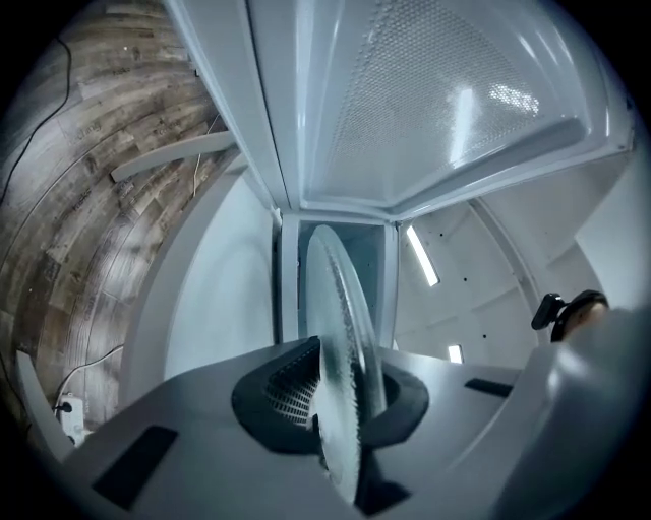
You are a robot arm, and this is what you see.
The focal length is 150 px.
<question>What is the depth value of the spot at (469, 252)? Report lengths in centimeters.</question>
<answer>203.5 cm</answer>
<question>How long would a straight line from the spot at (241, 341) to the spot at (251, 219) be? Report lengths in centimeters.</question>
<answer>13.6 cm</answer>
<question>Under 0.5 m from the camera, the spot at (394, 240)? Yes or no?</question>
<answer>yes</answer>
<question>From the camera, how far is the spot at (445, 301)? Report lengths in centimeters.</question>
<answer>250.0 cm</answer>
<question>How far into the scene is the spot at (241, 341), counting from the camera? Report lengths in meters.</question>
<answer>0.136 m</answer>
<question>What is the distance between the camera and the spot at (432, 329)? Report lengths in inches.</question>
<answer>106.2 in</answer>
